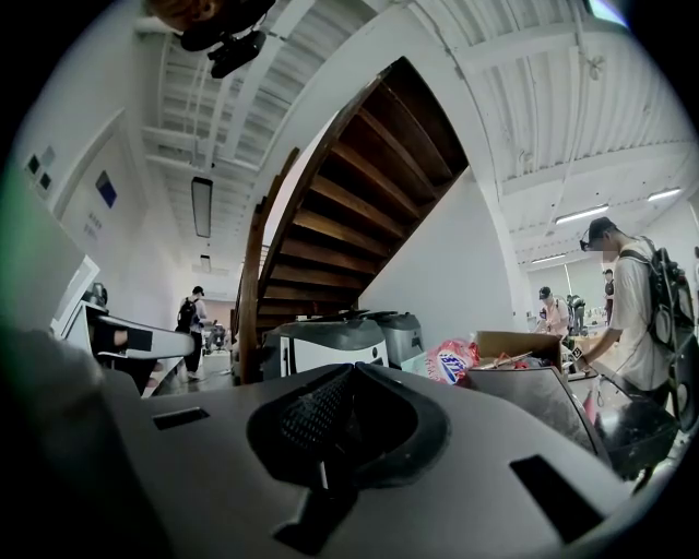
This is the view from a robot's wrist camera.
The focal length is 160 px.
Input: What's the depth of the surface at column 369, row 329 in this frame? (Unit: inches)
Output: 34.8
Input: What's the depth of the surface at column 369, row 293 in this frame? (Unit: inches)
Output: 92.6
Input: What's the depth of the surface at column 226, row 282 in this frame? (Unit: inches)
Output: 191.8
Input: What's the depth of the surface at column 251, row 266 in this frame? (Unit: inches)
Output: 66.3
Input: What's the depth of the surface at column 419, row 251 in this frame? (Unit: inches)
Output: 73.6
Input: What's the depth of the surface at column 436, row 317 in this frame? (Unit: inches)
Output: 66.2
